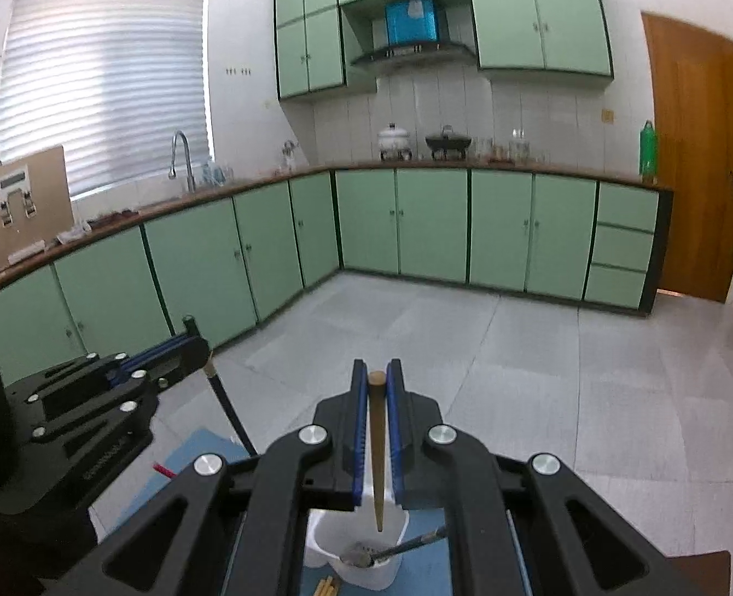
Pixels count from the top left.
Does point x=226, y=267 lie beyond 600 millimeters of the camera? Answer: yes
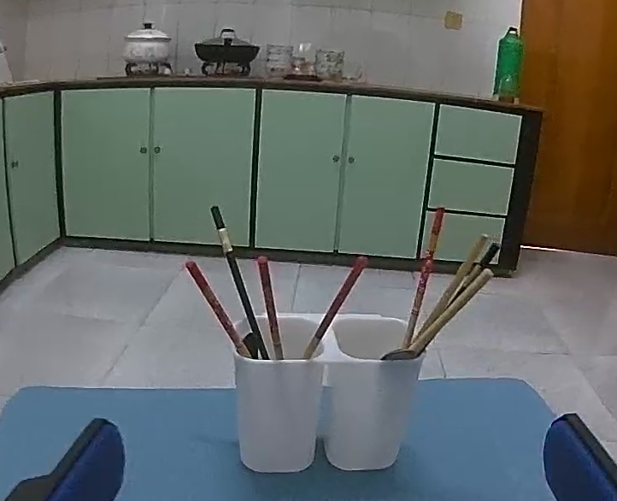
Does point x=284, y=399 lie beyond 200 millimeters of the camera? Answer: yes
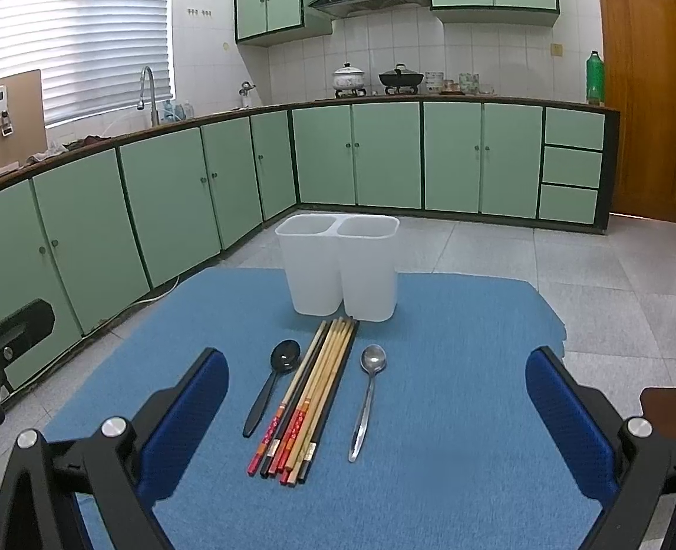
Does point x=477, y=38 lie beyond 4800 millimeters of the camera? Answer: no
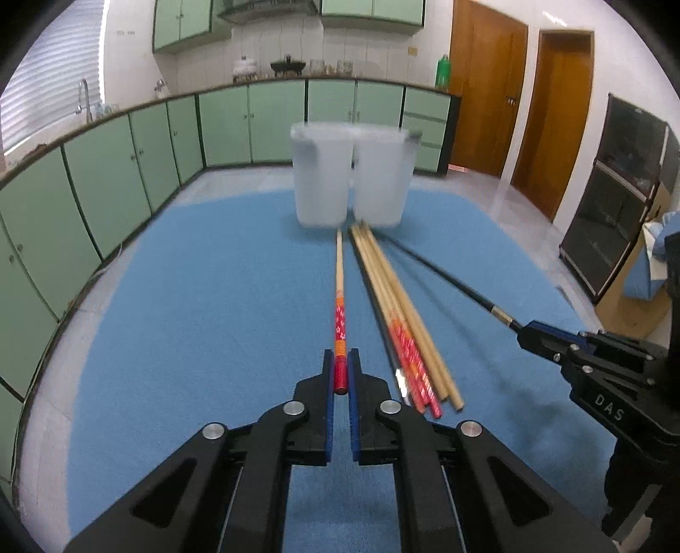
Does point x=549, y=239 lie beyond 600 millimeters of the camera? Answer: yes
